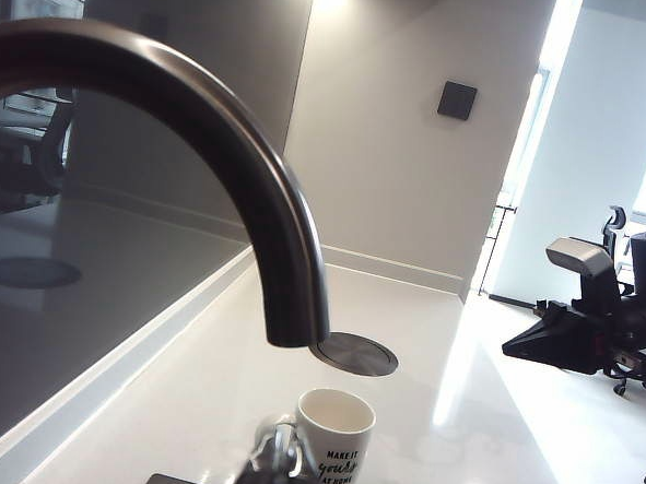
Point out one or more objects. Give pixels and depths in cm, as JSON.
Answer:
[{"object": "mug", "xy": [335, 441], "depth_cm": 49.9}, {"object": "curved spout", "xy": [194, 130], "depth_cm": 16.5}]

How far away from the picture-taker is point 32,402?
0.489 m

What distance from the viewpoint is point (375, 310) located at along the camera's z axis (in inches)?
44.48

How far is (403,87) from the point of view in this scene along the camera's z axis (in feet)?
4.246

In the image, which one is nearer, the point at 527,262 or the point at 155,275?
the point at 155,275

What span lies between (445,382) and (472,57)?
32.96 inches

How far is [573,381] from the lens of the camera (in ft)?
9.378

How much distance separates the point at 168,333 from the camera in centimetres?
78.0

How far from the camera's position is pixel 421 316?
3.842 ft

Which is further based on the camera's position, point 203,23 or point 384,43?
point 384,43

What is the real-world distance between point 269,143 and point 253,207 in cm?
2.2

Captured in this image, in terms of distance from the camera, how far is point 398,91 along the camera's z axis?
4.257 feet

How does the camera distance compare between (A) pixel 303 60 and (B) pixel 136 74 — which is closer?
(B) pixel 136 74

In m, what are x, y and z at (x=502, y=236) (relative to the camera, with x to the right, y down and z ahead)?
(1.347, -0.041, 3.704)

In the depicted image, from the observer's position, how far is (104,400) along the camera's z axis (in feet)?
1.988

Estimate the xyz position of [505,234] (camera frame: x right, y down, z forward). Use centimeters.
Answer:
(136.3, -5.7, 368.3)

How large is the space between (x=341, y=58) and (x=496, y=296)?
2907 millimetres

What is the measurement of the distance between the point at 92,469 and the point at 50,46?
1.556 feet
